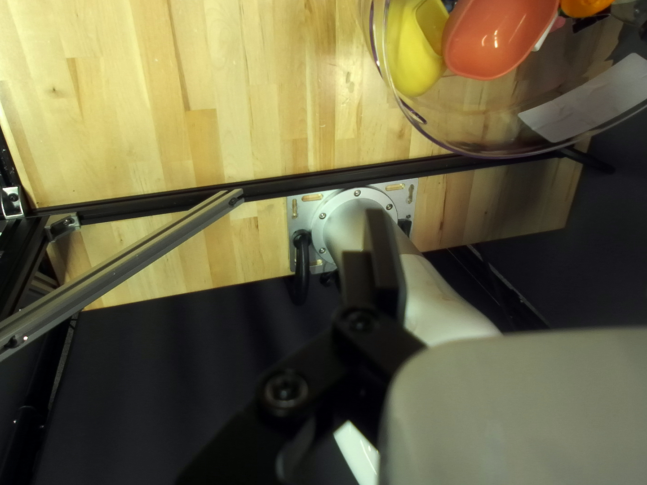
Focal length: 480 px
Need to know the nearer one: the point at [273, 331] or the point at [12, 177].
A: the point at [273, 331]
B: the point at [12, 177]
B

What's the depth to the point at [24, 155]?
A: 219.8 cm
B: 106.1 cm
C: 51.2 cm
C

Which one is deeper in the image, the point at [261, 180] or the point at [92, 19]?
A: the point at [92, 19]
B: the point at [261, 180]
B

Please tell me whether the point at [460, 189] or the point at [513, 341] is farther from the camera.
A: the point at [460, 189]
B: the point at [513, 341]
A

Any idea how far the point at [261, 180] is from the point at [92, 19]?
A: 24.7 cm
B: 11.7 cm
A

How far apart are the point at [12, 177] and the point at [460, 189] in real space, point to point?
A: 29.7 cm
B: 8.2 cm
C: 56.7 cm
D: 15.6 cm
C

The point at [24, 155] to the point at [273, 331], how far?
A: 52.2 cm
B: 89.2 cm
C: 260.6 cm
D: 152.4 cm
A

